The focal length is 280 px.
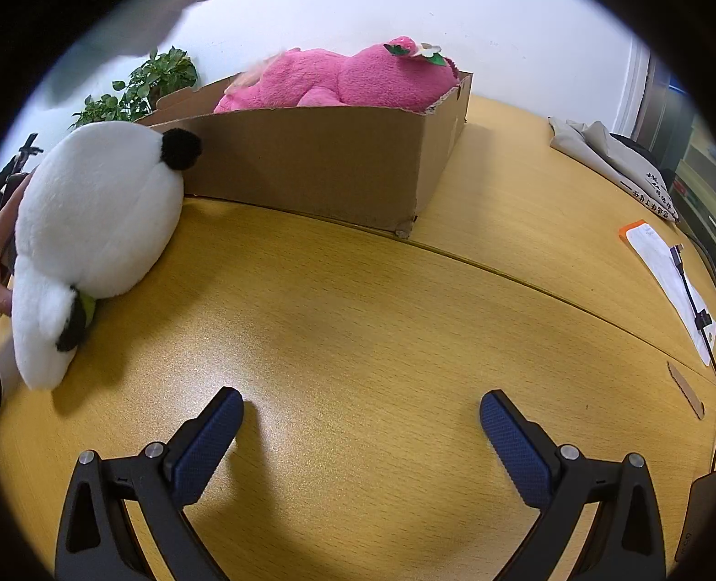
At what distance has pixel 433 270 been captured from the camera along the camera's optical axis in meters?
0.156

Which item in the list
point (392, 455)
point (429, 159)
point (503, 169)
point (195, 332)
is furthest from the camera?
point (503, 169)

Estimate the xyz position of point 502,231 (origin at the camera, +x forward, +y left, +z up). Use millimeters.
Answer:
(183, -104, 44)

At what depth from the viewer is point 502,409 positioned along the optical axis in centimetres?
8.3

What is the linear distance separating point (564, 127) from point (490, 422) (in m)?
0.614

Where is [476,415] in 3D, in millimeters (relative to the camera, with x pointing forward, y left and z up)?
(103, -50, -52)

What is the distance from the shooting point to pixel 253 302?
142 mm

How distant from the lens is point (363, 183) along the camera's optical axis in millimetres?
161

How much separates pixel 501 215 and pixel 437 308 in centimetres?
11.4

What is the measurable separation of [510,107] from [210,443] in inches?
34.92

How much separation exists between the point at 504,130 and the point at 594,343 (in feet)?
1.363

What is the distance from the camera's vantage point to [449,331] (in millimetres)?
130

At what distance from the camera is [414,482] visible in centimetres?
8.7

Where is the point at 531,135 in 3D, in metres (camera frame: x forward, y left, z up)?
(0.388, -0.314, 0.291)

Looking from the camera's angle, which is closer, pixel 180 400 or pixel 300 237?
pixel 180 400

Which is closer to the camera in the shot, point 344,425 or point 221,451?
point 221,451

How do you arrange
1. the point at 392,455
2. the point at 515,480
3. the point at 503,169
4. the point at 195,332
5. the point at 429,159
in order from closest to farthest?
the point at 515,480, the point at 392,455, the point at 195,332, the point at 429,159, the point at 503,169

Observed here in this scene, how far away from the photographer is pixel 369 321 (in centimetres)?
13.4

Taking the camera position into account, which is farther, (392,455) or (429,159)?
(429,159)

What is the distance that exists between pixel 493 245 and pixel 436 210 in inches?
1.93

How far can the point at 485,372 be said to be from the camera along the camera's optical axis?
0.379 feet

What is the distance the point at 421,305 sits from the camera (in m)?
0.140

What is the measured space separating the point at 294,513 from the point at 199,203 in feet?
0.785
